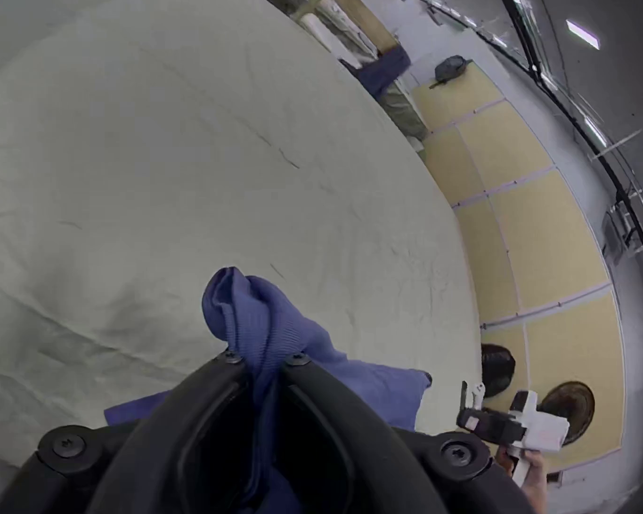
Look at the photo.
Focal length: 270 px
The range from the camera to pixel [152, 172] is 229 mm.
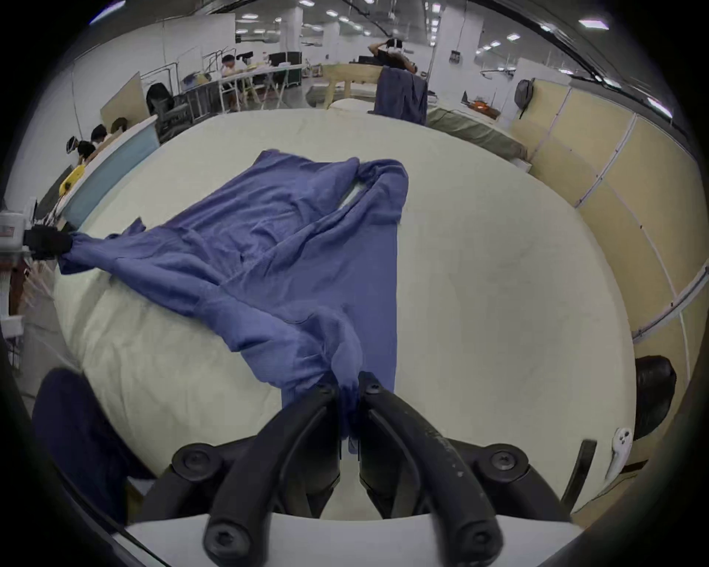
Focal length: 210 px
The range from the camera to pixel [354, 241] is 248 mm.
